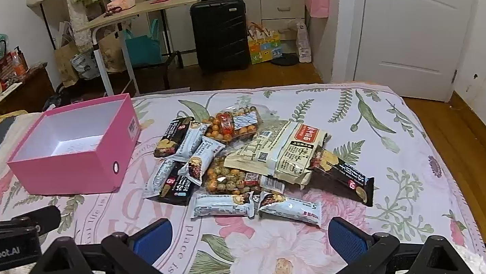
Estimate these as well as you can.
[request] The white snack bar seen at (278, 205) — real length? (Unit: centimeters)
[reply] It measures roughly 9.7 centimeters.
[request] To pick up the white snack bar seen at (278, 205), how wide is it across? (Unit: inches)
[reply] That'd be about 1.2 inches.
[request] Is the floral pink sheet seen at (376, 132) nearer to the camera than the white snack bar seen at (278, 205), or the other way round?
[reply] The white snack bar, by the look of it.
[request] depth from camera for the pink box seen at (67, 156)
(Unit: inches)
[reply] Roughly 14.8 inches from the viewpoint.
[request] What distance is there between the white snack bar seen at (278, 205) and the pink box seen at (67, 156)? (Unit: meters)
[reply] 0.386 meters or so.
